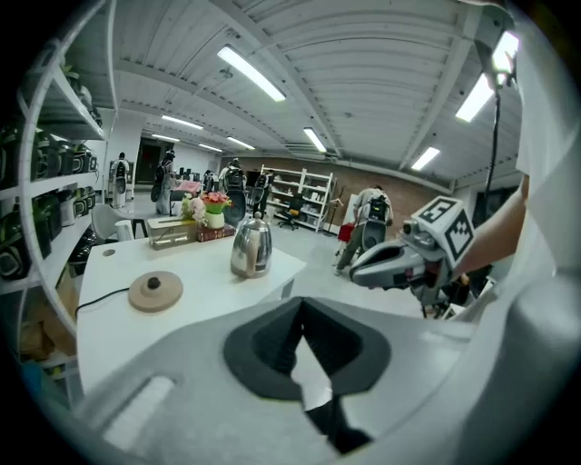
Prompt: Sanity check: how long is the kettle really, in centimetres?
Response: 21 cm

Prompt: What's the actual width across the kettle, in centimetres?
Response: 14 cm

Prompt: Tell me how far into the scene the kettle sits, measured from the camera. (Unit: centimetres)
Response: 42 cm

